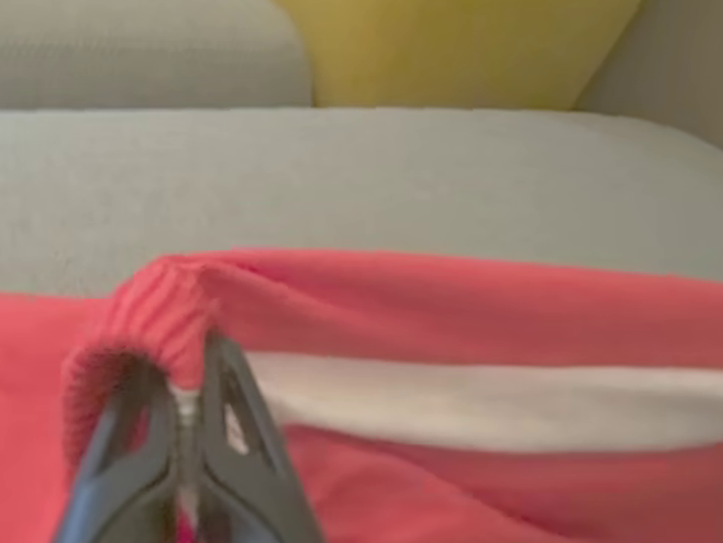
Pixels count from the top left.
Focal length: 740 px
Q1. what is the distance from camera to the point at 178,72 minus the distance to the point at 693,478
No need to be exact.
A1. About 43 cm

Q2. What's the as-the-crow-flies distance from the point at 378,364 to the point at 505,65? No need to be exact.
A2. About 68 cm

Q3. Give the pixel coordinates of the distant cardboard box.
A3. Can't see any distant cardboard box

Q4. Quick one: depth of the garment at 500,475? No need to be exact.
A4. About 14 cm

